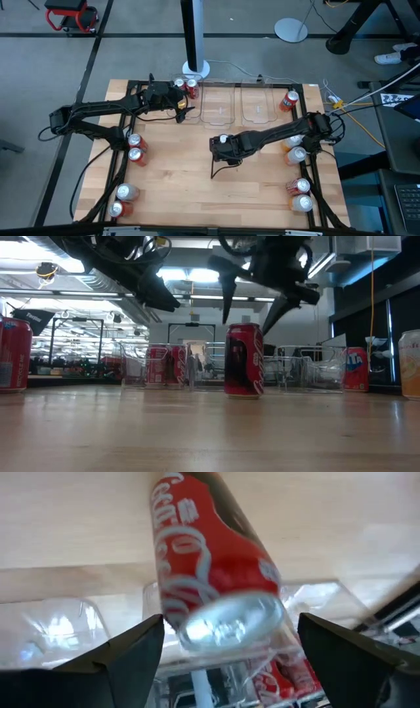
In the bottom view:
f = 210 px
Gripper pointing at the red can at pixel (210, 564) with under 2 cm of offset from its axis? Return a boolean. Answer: false
